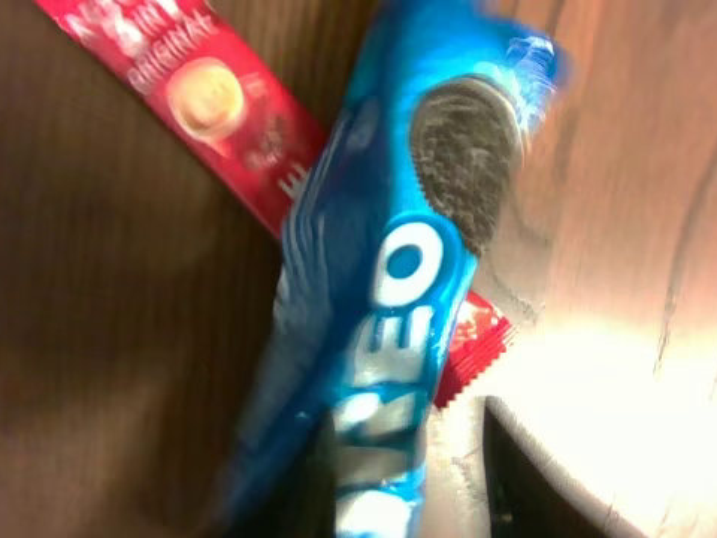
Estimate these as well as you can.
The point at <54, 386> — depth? Approximately 14 cm.
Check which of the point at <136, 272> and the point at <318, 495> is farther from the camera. The point at <136, 272>.
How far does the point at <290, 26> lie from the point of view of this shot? Approximately 14 cm.
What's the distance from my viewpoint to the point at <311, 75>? Approximately 14 cm.
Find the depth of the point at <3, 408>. Approximately 14 cm.
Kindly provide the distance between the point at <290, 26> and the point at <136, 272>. Approximately 8 cm.
